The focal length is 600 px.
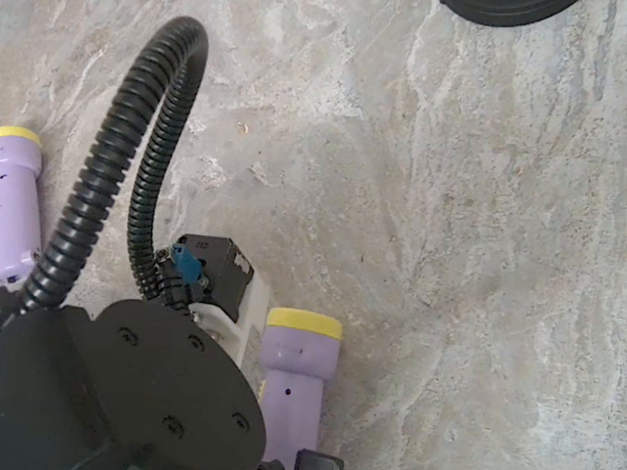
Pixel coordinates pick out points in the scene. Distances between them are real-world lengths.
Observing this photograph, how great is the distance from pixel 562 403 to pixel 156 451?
252 mm

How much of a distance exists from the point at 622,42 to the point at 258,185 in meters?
0.252

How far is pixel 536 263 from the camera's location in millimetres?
357

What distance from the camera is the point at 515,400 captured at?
337mm

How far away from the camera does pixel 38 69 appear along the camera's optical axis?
0.563 meters

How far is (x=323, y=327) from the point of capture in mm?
351

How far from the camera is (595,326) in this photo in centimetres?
33.7

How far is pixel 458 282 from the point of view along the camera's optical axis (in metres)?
0.368

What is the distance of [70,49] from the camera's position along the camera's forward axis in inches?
22.01

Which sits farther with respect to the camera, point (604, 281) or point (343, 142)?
point (343, 142)

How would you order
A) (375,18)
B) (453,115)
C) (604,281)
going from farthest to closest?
(375,18) > (453,115) > (604,281)

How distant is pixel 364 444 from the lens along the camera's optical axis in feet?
1.167

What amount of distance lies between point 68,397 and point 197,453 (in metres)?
0.037

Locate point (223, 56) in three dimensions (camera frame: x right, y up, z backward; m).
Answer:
(-0.075, 0.135, -0.491)

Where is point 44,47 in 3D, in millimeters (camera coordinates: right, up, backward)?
(-262, 169, -573)

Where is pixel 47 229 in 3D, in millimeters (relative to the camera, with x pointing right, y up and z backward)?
(-224, 4, -494)

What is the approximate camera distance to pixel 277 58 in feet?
1.545

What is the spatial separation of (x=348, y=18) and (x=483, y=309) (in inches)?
9.12

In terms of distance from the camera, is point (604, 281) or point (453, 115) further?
point (453, 115)

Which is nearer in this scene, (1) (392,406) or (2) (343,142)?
(1) (392,406)

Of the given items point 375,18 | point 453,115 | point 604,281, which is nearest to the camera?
point 604,281

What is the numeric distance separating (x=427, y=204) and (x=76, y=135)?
1.030 feet

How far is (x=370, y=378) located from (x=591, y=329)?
12.6 centimetres
